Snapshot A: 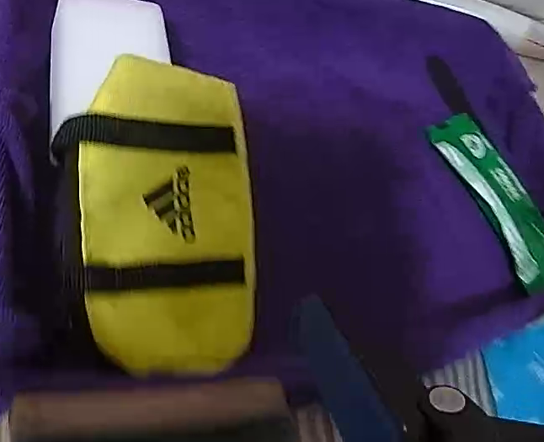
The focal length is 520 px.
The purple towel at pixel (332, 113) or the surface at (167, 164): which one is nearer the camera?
surface at (167, 164)

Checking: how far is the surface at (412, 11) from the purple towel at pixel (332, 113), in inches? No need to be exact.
4

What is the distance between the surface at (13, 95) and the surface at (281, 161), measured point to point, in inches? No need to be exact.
5

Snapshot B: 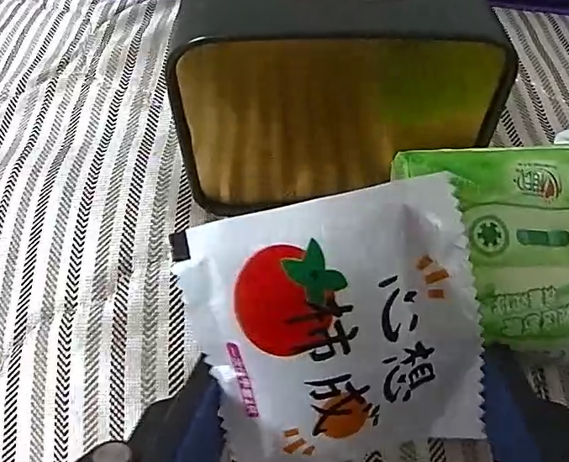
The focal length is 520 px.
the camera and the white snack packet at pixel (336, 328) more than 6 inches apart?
No.

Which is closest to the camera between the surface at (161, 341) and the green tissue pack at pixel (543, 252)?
green tissue pack at pixel (543, 252)

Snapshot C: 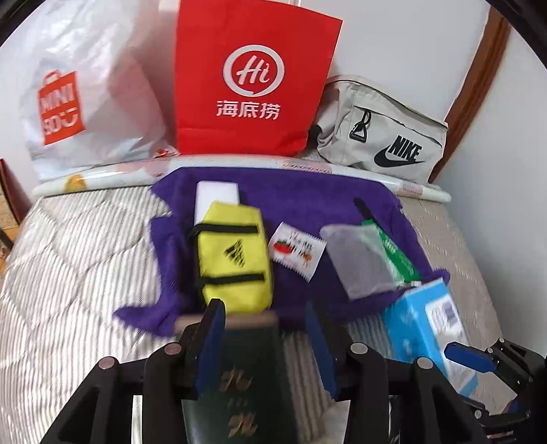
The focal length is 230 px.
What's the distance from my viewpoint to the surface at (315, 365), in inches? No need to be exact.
8

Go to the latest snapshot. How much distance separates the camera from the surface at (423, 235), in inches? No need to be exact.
15

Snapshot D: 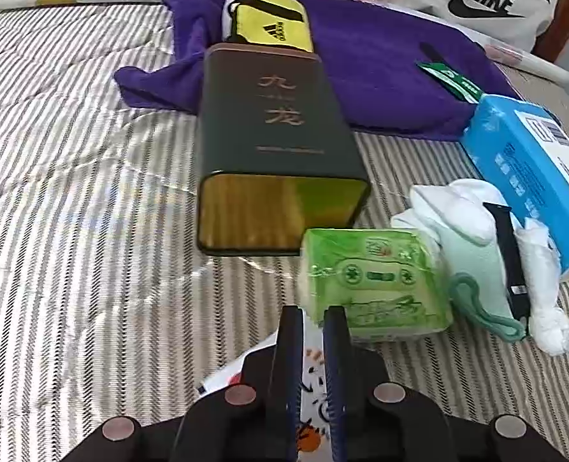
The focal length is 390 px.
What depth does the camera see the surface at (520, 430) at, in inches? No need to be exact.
2

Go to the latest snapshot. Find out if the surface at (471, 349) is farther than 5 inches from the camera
Yes.

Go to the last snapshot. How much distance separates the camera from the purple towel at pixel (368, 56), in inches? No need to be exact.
15

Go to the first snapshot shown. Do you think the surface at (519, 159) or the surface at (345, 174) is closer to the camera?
surface at (345, 174)

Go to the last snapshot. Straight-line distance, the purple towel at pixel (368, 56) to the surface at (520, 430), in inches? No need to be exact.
16

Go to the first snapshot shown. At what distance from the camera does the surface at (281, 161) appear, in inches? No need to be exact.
10

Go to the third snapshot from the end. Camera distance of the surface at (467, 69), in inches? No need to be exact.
4

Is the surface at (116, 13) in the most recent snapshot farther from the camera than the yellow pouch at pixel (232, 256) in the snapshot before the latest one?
Yes.

